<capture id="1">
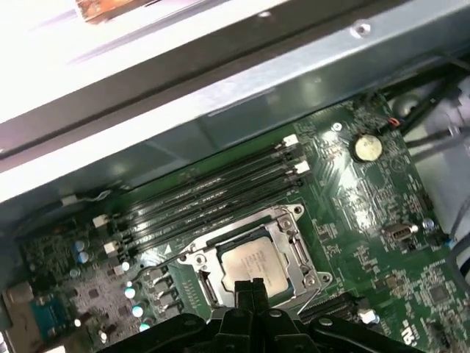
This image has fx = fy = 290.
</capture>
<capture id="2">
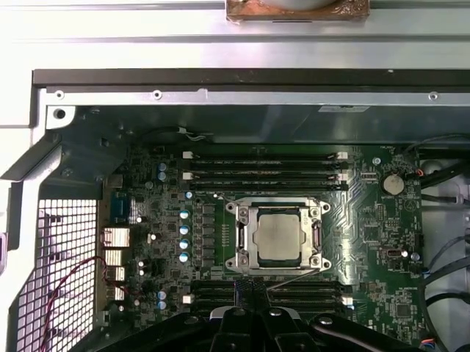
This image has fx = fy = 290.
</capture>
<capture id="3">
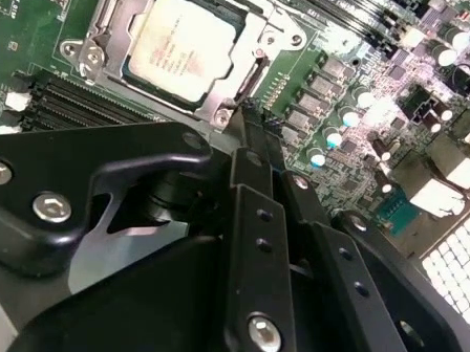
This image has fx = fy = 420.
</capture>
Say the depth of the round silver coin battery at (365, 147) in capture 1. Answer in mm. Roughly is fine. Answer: ~216 millimeters
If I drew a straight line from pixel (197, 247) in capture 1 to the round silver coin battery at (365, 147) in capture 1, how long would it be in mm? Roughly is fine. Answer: ~146 millimeters
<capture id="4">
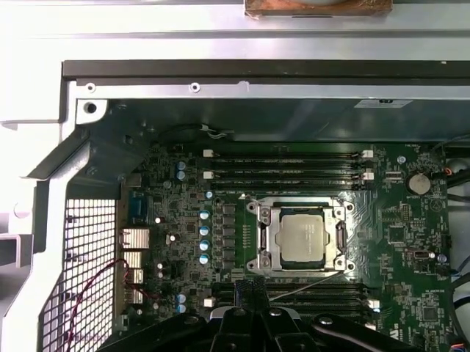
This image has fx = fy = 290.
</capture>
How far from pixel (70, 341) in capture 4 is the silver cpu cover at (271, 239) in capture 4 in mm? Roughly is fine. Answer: ~170 millimeters
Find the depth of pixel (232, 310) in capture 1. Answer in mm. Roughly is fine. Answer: ~112 millimeters
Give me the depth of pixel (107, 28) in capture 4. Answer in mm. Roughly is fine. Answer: ~315 millimeters
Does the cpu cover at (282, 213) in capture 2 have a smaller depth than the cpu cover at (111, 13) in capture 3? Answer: no
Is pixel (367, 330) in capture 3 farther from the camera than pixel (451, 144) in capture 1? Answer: no
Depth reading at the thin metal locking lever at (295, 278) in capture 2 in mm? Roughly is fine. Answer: ~279 millimeters
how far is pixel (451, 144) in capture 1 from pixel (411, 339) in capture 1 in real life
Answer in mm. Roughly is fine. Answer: ~156 millimeters
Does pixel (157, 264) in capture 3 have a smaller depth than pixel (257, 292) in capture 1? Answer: yes
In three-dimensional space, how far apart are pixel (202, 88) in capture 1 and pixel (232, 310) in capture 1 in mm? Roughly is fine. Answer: ~83 millimeters
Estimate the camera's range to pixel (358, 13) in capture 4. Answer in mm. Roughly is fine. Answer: ~310 millimeters
